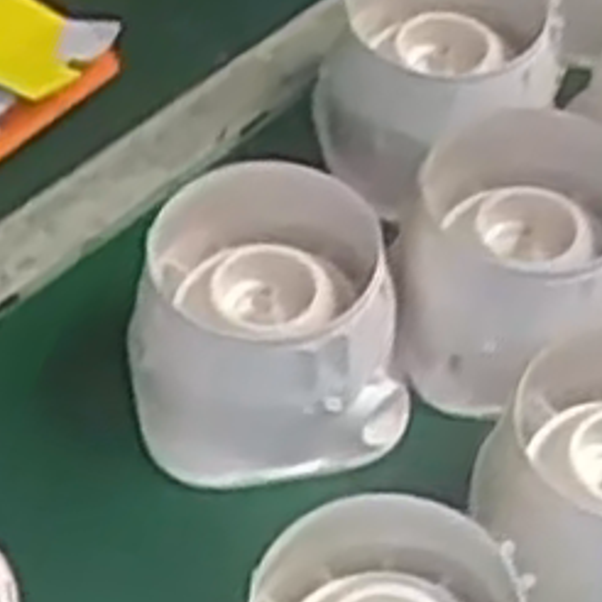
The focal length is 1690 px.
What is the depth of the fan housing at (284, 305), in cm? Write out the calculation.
Opposite edges: (262, 160), (262, 486)
Real span ≈ 16.3 cm
Span in pixels = 486 - 160 = 326 px
Depth = focal length × real span / span in pixels = 1690 × 16.3 / 326 = 84.5 cm
